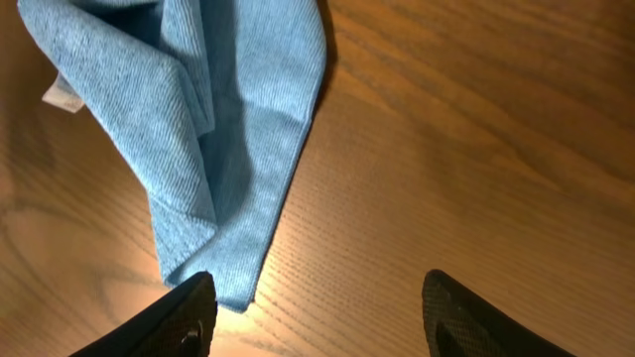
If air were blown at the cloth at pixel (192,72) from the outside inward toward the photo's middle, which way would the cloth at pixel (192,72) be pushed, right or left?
Right
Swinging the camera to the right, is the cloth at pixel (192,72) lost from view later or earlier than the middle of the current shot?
Earlier
